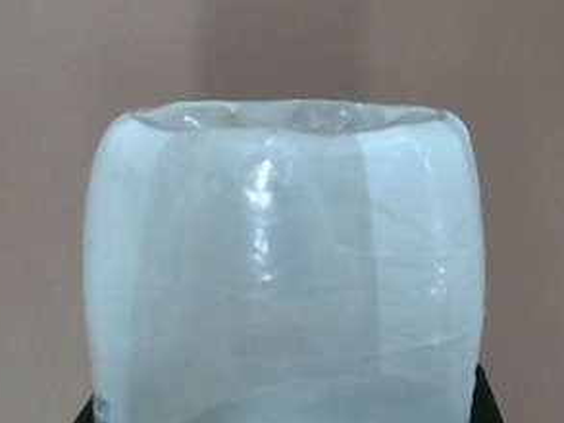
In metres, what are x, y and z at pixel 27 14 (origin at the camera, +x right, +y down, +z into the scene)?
(-0.113, -0.088, 0.333)

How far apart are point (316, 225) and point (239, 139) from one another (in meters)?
0.018

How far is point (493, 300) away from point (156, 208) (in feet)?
1.069

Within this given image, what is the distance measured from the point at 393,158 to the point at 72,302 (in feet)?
0.930

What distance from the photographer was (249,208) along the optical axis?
0.117 m

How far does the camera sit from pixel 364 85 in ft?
1.200

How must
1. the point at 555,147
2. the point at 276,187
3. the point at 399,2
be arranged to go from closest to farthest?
the point at 276,187, the point at 399,2, the point at 555,147

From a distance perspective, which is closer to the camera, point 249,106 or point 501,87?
point 249,106

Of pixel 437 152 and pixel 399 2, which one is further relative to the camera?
pixel 399 2

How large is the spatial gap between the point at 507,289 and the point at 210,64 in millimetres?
204

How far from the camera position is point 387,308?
0.402 ft

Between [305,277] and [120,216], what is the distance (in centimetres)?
3.2

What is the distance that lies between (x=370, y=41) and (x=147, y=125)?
0.256 meters

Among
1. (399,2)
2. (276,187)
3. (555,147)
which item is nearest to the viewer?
(276,187)

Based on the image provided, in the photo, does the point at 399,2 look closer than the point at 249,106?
No

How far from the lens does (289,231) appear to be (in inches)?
4.64

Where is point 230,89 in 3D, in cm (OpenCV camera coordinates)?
(-2.4, -5.9, 35.6)

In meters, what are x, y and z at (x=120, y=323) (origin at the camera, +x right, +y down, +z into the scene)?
(-0.026, 0.018, 0.124)

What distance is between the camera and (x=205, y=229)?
11.8 centimetres

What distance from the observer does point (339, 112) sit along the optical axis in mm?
127

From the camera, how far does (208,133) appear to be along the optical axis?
120 millimetres

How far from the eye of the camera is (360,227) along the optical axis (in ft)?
0.394

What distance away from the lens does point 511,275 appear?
0.410m
